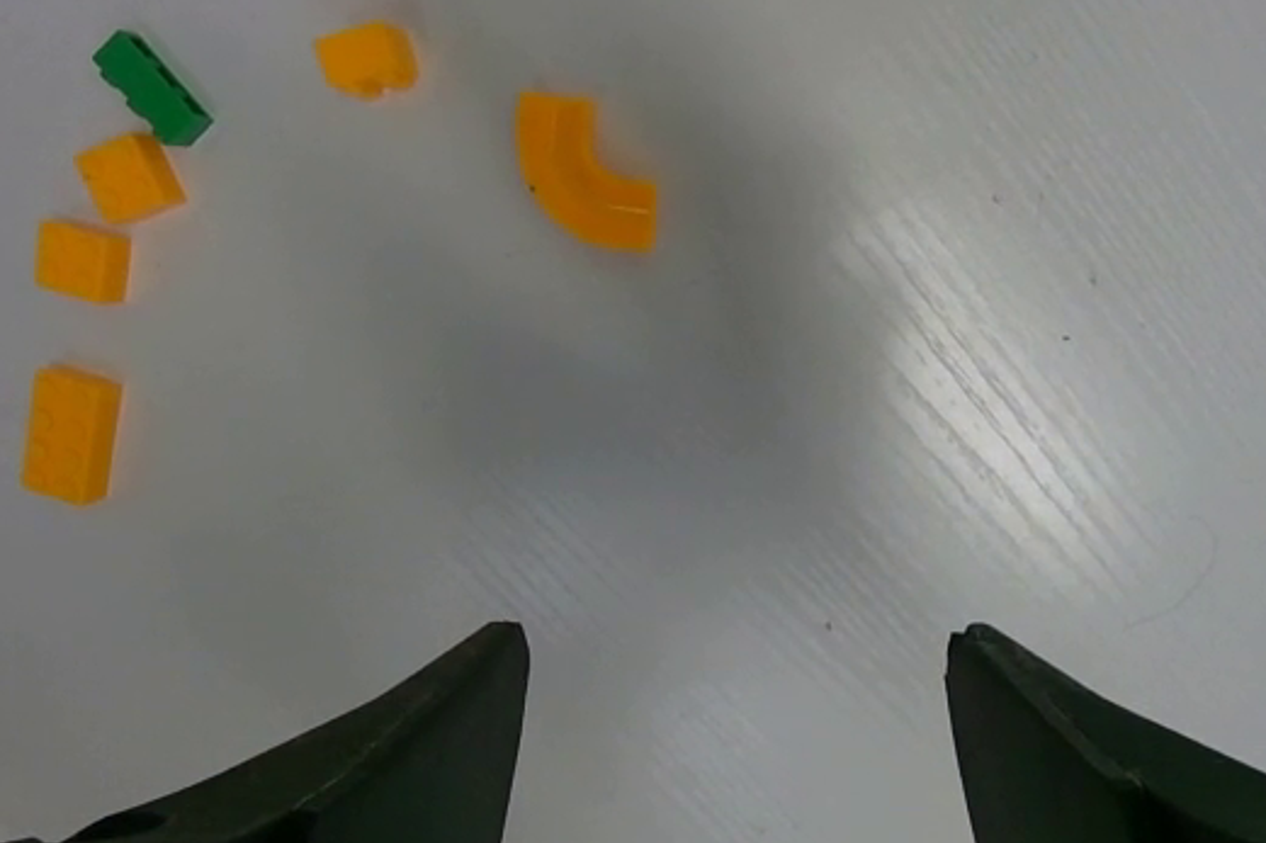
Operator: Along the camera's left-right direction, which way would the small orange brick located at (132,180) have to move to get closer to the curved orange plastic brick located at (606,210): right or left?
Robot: right
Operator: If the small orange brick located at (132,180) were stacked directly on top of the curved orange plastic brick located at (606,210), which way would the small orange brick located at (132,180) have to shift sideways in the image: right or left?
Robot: right
